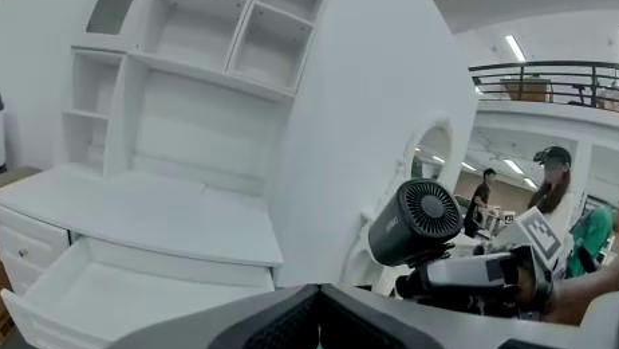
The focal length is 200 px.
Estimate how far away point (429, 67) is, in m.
1.274
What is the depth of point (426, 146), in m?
1.497
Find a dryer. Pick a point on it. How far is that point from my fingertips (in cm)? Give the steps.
Where the fingertips would meet: at (331, 277), depth ≈ 11.0 cm
Dryer: at (416, 222), depth ≈ 17.6 cm
Ahead = object depth - fingertip depth = 17.6 - 11.0 = 6.6 cm
Right of the fingertips ≈ 8.4 cm
Down from the fingertips ≈ -1.8 cm
Straight-line distance = √(ahead² + right² + down²) = √(6.6² + 8.4² + (-1.8)²) = 10.8 cm
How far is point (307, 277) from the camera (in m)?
1.369
